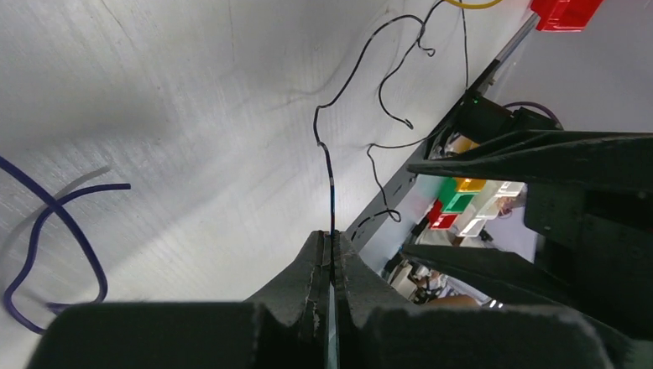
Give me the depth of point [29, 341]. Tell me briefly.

The camera is 12.8 centimeters from point [29, 341].

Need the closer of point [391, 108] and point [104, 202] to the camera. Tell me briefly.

Point [104, 202], it seems.

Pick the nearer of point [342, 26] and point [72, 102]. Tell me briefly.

Point [72, 102] is closer to the camera.

